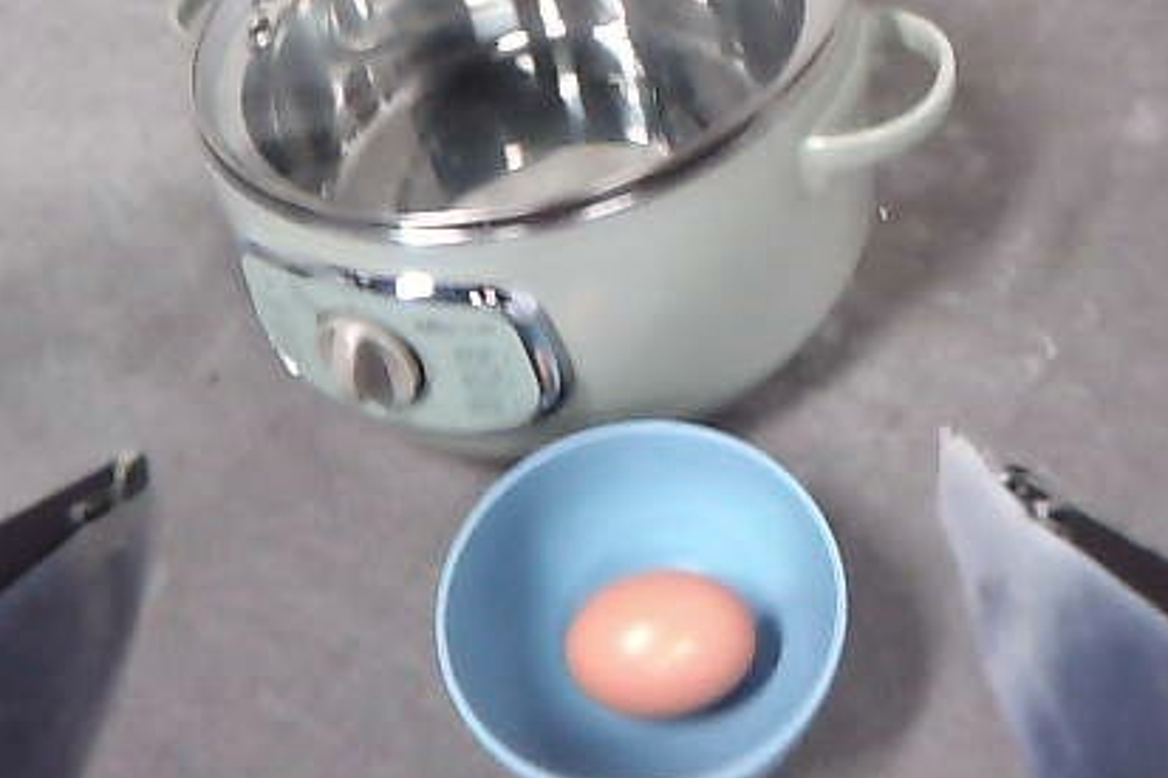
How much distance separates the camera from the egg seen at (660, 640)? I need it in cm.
37.9 cm
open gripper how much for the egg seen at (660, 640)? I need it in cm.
5.9 cm
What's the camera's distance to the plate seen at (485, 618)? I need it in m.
0.398 m
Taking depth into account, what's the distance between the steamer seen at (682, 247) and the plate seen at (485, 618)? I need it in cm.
13.1 cm
